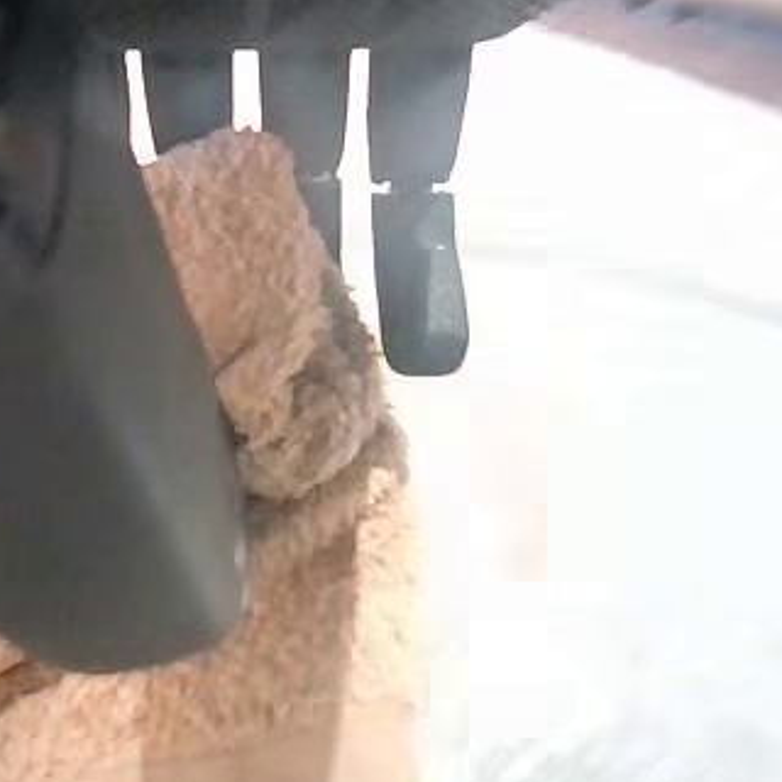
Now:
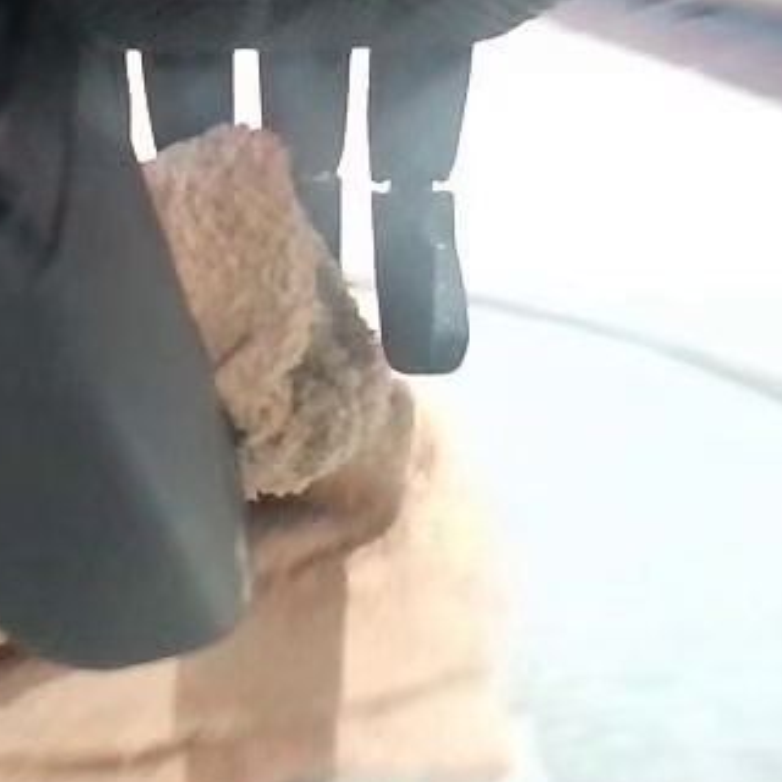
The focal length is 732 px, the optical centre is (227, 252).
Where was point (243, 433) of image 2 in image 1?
moved
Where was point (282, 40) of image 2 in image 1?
on the gripper
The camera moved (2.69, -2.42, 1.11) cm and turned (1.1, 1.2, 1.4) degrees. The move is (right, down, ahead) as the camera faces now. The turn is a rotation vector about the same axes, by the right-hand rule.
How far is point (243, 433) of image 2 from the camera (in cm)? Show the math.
Match in image 1: it moved, so can't triangulate
Estimated depth: about 9.2 cm
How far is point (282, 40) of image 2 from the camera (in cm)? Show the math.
Match in image 1: it moves with the camera, so can't triangulate
Estimated depth: about 7.8 cm
